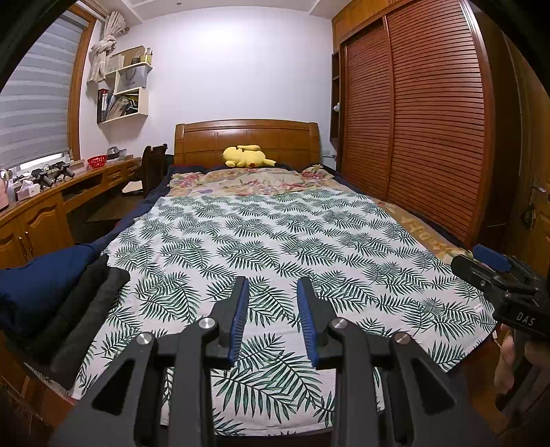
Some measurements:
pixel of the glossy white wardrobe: Can't see any glossy white wardrobe.
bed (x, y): (246, 137)
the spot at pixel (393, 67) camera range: 87 cm.
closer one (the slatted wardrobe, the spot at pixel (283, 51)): The slatted wardrobe.
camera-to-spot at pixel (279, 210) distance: 101 cm.
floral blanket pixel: (250, 181)
